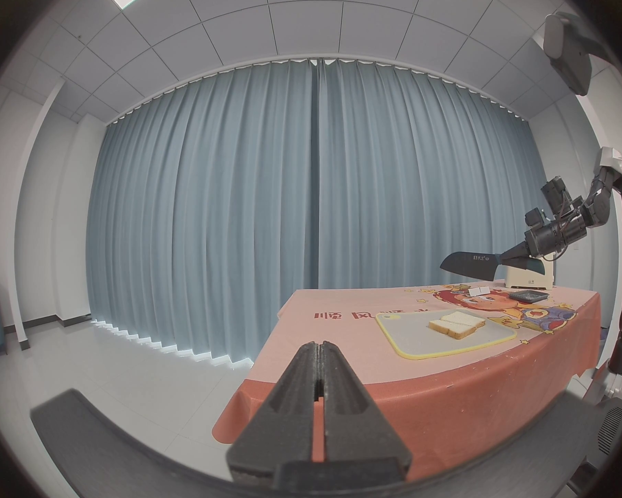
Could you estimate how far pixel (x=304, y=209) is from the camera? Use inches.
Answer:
Estimated at 47.0 in.
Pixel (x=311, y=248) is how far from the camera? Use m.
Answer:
It's roughly 1.234 m from the lens.
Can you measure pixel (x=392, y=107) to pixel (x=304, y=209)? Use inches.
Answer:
That's roughly 48.4 in.
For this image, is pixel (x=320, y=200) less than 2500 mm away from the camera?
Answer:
Yes.
